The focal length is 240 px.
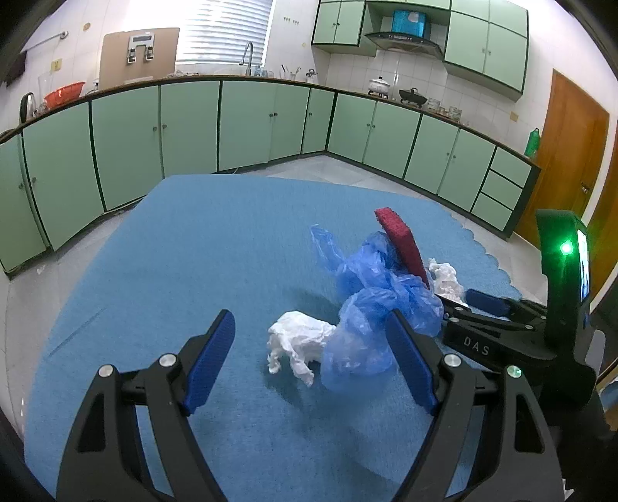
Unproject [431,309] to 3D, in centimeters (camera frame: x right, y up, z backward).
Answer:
(8.2, -3.8, -14.5)

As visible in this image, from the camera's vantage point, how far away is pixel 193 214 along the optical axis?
296mm

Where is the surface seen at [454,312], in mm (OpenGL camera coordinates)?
(115, -48, -161)

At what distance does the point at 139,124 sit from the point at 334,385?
1511mm

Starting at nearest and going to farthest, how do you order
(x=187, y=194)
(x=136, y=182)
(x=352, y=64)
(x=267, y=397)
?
(x=267, y=397) → (x=187, y=194) → (x=136, y=182) → (x=352, y=64)

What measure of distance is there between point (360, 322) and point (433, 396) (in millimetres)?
71

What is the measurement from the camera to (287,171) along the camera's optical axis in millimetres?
1951

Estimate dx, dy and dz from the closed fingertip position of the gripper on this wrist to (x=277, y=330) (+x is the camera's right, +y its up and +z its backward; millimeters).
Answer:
(-21, -14, -14)

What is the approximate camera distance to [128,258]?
0.210 metres

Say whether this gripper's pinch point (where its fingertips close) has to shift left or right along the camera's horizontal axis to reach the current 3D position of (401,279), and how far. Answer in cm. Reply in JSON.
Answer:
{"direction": "right", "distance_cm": 6.3}

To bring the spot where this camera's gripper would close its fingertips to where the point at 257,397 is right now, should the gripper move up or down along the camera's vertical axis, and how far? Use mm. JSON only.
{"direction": "down", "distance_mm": 62}

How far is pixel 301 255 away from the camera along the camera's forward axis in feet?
0.851

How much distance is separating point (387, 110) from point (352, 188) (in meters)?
1.991

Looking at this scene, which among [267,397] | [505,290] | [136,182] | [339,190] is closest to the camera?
[267,397]

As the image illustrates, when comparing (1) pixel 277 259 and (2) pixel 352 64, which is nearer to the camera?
(1) pixel 277 259

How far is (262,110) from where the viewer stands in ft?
5.098

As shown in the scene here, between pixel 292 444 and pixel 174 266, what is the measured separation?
19.7cm

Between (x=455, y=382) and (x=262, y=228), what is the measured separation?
26.7cm

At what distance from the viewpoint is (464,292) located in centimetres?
22.1

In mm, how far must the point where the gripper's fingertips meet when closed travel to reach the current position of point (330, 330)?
28

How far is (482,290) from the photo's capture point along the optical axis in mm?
252

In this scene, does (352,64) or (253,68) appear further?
(352,64)

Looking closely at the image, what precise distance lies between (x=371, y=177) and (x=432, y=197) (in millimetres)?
625

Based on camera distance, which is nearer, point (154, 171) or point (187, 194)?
point (187, 194)

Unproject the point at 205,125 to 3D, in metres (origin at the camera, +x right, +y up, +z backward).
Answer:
(-0.699, 0.843, -1.296)

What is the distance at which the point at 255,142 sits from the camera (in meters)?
1.685

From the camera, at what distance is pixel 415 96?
177.2 cm
